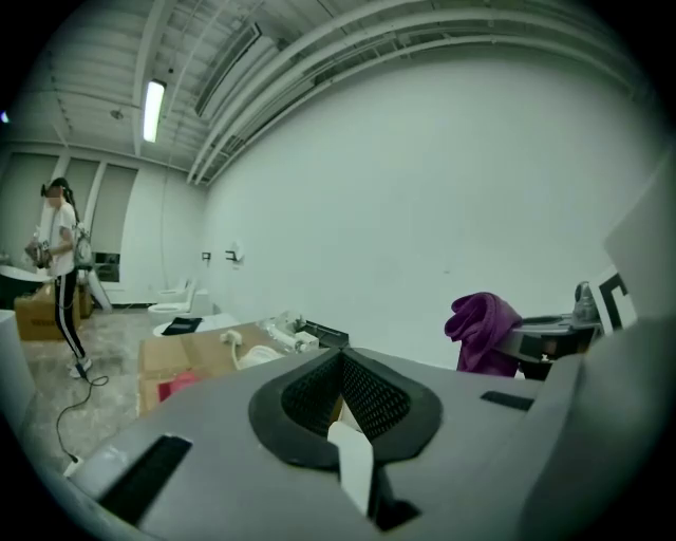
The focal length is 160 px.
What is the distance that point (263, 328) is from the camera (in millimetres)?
812

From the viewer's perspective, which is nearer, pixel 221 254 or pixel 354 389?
pixel 354 389

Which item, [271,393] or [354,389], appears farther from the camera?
[354,389]

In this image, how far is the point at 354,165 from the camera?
80.5 centimetres

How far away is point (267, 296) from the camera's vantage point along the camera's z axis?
115.5 cm

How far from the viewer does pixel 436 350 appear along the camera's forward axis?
0.554m

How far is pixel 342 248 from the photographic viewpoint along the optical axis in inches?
32.25

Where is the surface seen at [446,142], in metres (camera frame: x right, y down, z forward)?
(0.508, -0.596, 0.543)

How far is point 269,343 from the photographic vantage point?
2.309ft

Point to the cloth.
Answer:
(484, 329)

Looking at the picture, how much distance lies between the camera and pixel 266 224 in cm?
122.0

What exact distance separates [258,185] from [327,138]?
0.847 metres

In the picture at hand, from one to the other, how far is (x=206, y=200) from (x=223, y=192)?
1178mm

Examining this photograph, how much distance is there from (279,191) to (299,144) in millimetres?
434

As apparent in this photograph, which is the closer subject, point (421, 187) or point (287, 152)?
point (421, 187)

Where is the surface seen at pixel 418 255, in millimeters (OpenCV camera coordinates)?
(337, -57, 621)

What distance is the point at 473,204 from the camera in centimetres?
50.0

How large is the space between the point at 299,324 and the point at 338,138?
1.209 metres
